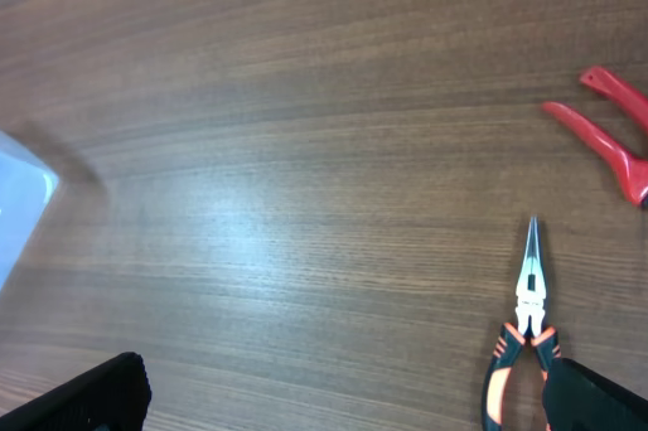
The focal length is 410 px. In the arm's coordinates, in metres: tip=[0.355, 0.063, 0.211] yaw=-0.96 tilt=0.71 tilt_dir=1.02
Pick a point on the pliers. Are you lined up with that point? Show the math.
Pliers: pixel (530, 291)
Where the gripper would land if it went straight down: (442, 333)
Offset right in the image ≈ 0.061 m
Offset up in the image ≈ 0.029 m
Image right, in the arm's axes = (cos(yaw), sin(yaw)) = (cos(-0.96), sin(-0.96)) = (0.574, -0.819)
Image up, in the arm's axes = (-sin(yaw), cos(yaw)) = (0.819, 0.574)
Move = offset right · image right + offset up · image up = 0.061 · (0.574, -0.819) + 0.029 · (0.819, 0.574) = (0.059, -0.033) m
Target = tip + move = (0.355, 0.063) + (0.059, -0.033) = (0.414, 0.030) m
Length of the move = √(0.059² + (-0.033)²) = 0.068 m
Lined up (within 0.02 m)? 0.068 ≥ 0.02, so no
